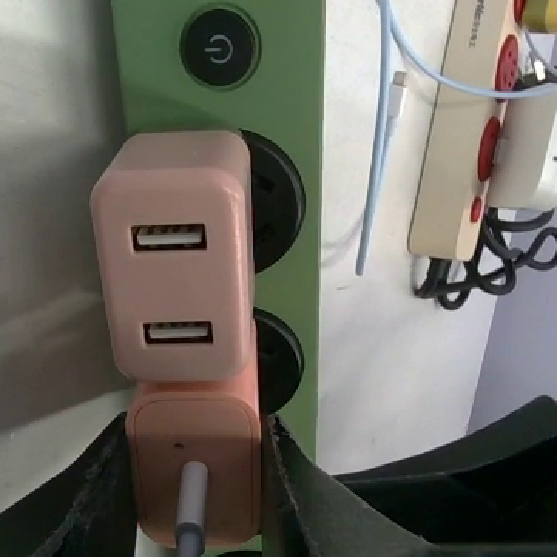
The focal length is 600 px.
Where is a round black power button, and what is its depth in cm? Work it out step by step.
Pixel: (218, 48)
Endpoints: (181, 47), (256, 47)
Apparent size = 256 - 181 = 75 px
Physical size ≈ 1.6 cm
Distance from the camera = focal length * physical size / apparent size = 600 * 1.6 / 75 = 12.8 cm
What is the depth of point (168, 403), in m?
0.122
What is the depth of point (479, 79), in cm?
32.9
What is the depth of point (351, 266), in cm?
29.8
